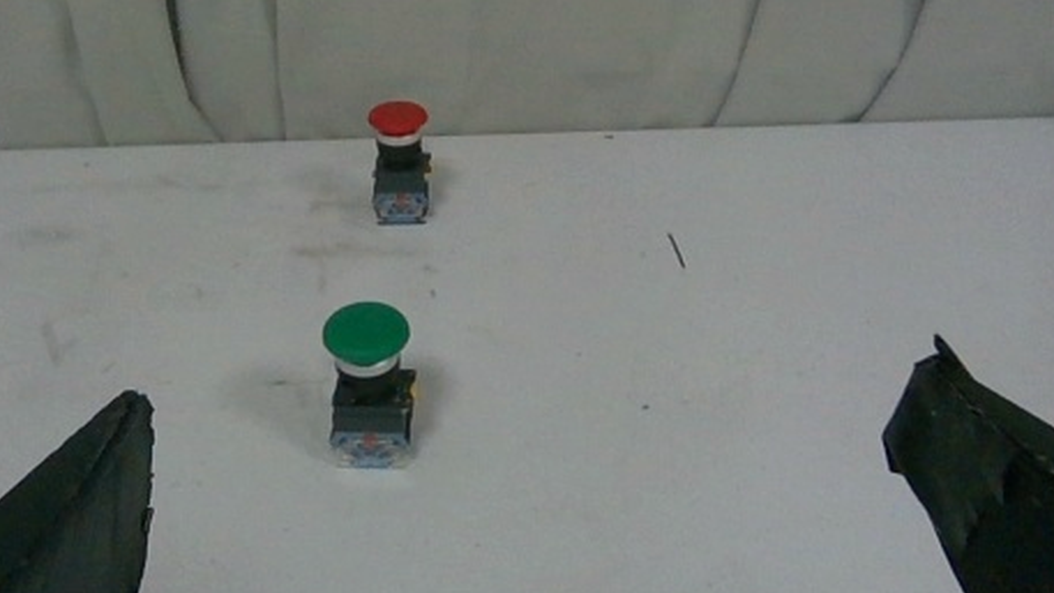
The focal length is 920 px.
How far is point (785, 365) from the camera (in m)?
0.488
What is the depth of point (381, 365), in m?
0.391
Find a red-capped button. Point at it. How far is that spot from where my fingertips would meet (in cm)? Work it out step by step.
Where the fingertips would meet: pixel (488, 395), depth ≈ 10.0 cm
Red-capped button: pixel (397, 118), depth ≈ 57.7 cm
Forward = object depth − fingertip depth = 57.7 − 10.0 = 47.7 cm
Right of the fingertips ≈ -2.0 cm
Down from the fingertips ≈ -6.6 cm
Total distance = √(forward² + right² + down²) = √(47.7² + (-2.0)² + (-6.6)²) = 48.2 cm
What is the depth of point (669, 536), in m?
0.397
